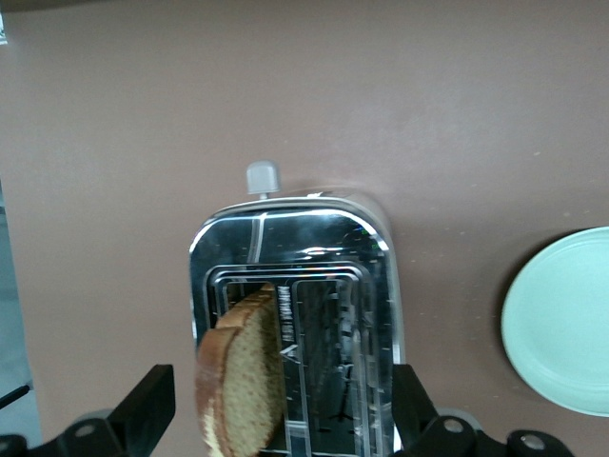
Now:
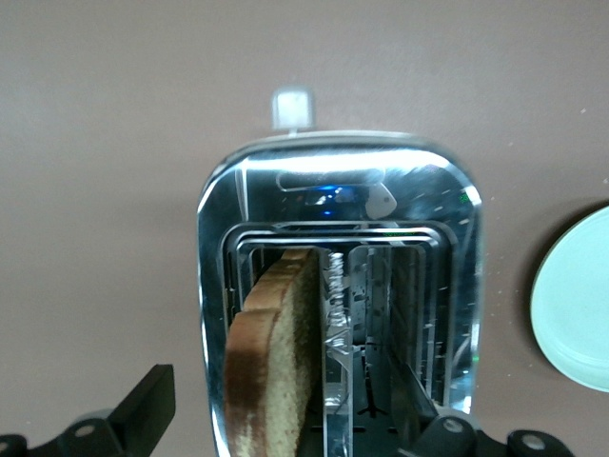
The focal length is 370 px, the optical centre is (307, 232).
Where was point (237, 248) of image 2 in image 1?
[216, 283]
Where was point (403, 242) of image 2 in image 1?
[334, 277]
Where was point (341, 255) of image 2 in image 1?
[288, 288]
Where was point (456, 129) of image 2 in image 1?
[423, 175]
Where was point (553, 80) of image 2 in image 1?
[506, 129]
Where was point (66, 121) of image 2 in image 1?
[116, 184]
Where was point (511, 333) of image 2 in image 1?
[493, 356]
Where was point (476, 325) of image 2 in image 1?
[396, 341]
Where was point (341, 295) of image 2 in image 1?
[290, 317]
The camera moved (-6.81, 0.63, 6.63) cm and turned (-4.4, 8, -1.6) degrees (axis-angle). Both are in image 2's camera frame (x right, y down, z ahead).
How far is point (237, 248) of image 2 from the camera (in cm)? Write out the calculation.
In image 1: (216, 283)
Lens distortion: small
Without the rotation = (216, 283) rotated by (4.4, -8, 1.6) degrees = (159, 253)
Shift in x = 159 − 237 = -78 px
Pixels from centre = 159 − 307 = -148 px
Depth = (focal length × move right − pixels from centre × move ahead) ÷ shift = (370 × (-6.81) − (-148) × 6.63) ÷ (-78) = (-2519.7 − (-981.24)) ÷ (-78) = -1538.46 ÷ (-78) = 19.7 cm
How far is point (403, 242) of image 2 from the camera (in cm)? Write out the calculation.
In image 1: (334, 277)
Lens distortion: small
Without the rotation = (334, 277) rotated by (4.4, -8, 1.6) degrees = (281, 248)
Shift in x = 281 − 403 = -122 px
Pixels from centre = 281 − 307 = -26 px
Depth = (focal length × move right − pixels from centre × move ahead) ÷ shift = (370 × (-6.81) − (-26) × 6.63) ÷ (-122) = (-2519.7 − (-172.38)) ÷ (-122) = -2347.32 ÷ (-122) = 19.2 cm
